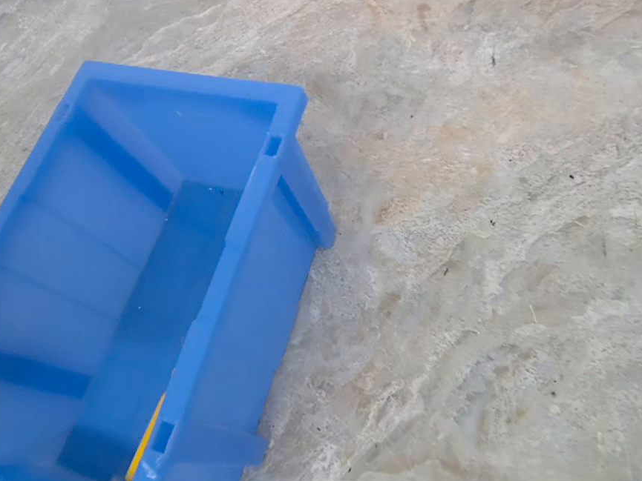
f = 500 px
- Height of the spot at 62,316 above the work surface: 1.9 inches
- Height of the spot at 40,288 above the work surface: 2.9 inches
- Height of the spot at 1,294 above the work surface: 3.7 inches
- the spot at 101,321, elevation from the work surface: 0.7 inches
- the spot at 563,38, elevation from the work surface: 0.0 inches
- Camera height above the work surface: 12.2 inches
